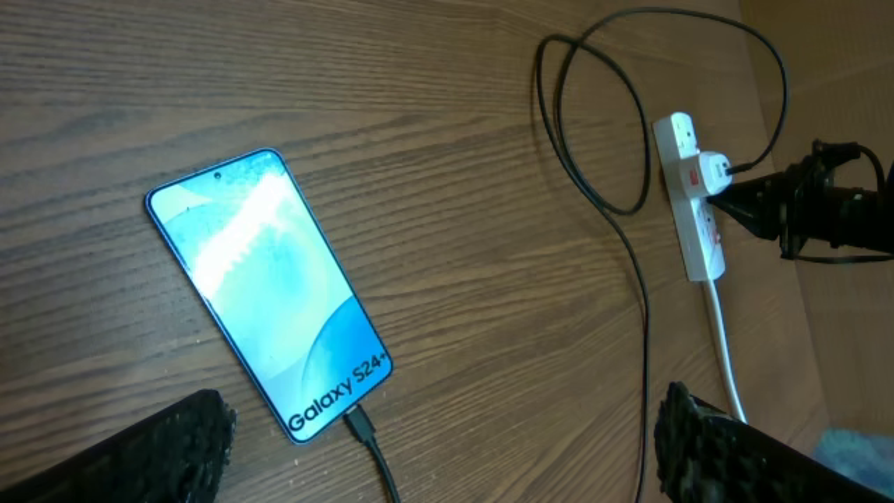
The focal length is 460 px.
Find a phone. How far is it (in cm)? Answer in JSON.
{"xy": [231, 214], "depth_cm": 24.7}
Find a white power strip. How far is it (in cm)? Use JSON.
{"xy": [693, 168], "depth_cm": 51.9}
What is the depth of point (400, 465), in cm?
29.6
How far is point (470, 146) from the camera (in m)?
0.370
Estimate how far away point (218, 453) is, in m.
0.092
